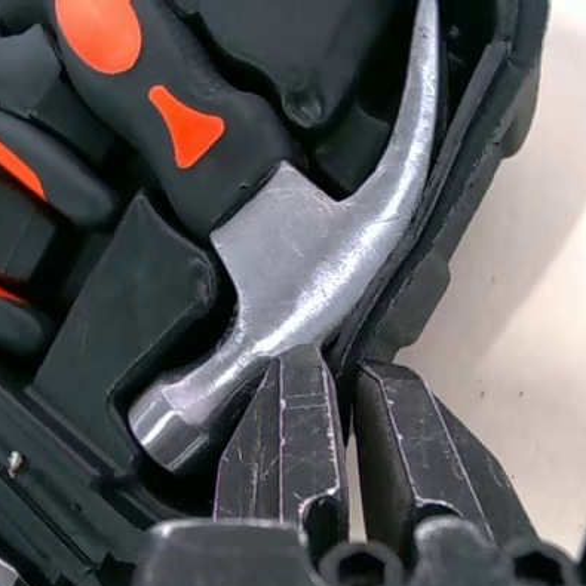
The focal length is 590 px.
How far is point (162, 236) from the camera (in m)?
0.119
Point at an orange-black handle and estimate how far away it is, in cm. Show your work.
Location: (209, 140)
Endpoints: (115, 129), (205, 56)
Size in the image = sqrt((205 - 115)**2 + (129 - 56)**2) = 116 px
Physical size ~ 2.6 cm
Distance = focal length * physical size / size in the image = 590 * 2.6 / 116 = 13.2 cm
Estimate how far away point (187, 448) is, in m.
0.098
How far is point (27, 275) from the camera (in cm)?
13.8
